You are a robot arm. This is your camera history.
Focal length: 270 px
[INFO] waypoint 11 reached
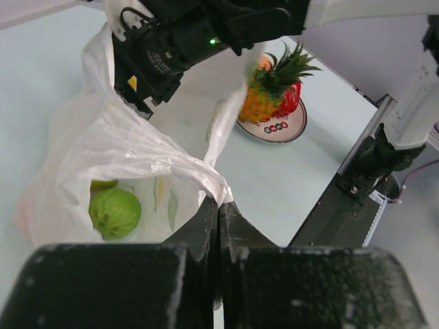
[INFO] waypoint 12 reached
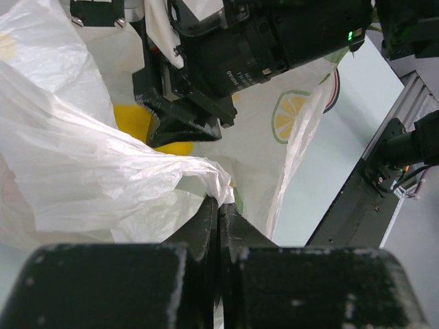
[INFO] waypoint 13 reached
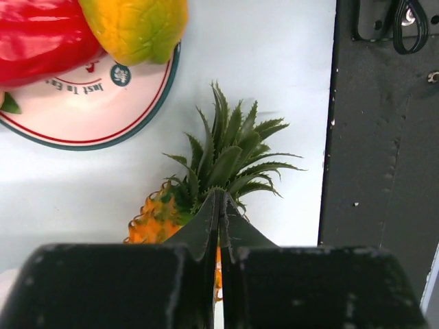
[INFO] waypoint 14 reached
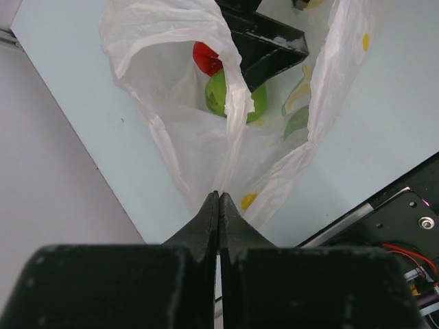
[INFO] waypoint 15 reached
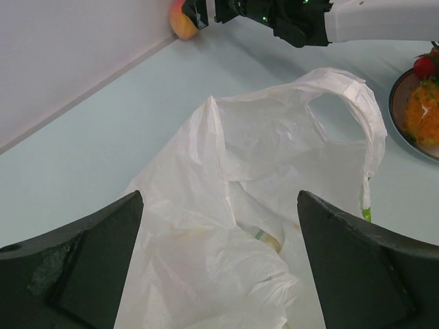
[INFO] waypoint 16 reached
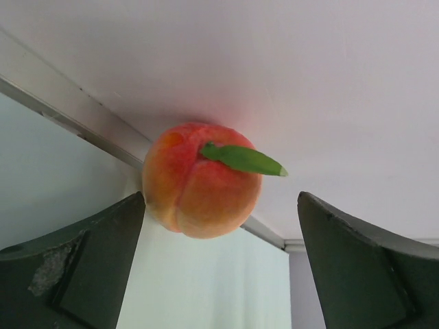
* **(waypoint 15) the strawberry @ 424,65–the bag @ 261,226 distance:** 34.7 cm.
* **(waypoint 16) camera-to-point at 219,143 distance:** 15.4 cm.
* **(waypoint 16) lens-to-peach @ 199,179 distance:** 13.9 cm.
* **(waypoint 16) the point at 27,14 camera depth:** 11.1 cm.
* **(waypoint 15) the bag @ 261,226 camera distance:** 40.7 cm.
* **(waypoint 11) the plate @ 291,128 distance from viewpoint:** 61.5 cm.
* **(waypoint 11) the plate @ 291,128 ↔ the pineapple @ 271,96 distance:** 13.7 cm.
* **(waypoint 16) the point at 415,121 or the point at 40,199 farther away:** The point at 415,121.
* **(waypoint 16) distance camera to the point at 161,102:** 16.3 cm.
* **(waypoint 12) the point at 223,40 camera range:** 17.0 cm.
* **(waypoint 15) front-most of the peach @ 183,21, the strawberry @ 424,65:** The strawberry.
